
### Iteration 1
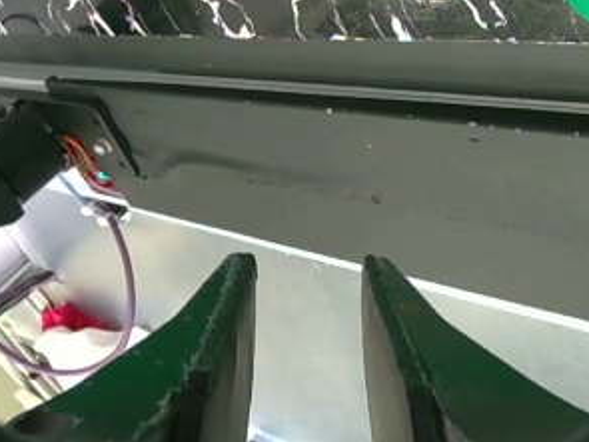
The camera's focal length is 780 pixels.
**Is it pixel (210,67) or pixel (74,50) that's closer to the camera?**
pixel (210,67)

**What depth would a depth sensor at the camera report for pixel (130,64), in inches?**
20.3

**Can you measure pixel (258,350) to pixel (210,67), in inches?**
13.0

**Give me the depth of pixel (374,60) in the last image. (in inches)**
14.5


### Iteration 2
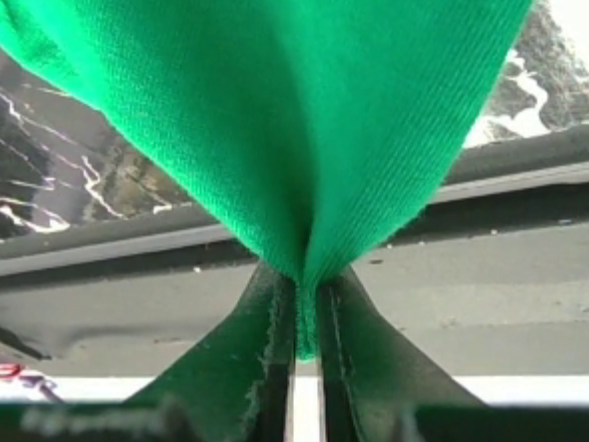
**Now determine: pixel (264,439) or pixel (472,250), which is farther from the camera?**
pixel (472,250)

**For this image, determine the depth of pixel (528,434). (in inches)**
1.3

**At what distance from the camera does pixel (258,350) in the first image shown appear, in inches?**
28.2

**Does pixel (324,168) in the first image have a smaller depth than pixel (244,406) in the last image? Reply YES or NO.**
NO


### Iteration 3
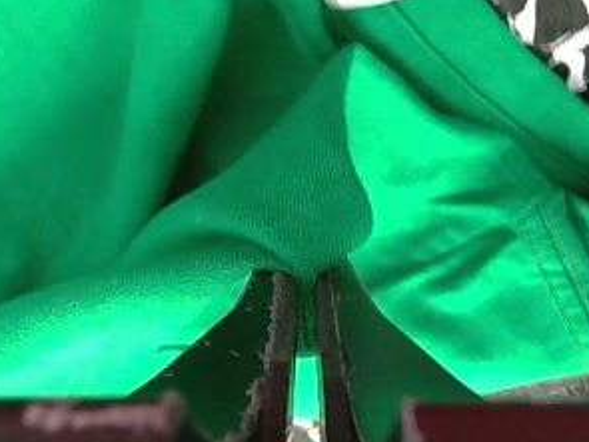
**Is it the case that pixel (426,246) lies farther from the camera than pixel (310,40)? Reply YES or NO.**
YES

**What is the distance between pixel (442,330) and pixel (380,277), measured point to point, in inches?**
0.9

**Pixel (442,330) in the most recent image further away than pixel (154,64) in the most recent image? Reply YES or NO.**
YES

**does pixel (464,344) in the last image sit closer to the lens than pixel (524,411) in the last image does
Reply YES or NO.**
NO

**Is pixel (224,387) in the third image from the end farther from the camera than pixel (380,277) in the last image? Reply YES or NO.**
NO

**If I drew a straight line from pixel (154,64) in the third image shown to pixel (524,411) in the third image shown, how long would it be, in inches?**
6.0

